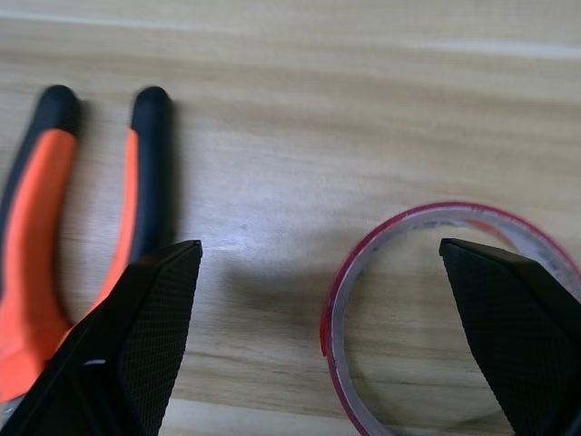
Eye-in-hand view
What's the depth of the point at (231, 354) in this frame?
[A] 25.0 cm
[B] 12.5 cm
[B] 12.5 cm
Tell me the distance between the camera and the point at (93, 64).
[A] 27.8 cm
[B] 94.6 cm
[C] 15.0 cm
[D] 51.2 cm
[C] 15.0 cm
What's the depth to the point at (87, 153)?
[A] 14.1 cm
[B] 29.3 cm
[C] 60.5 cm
[A] 14.1 cm
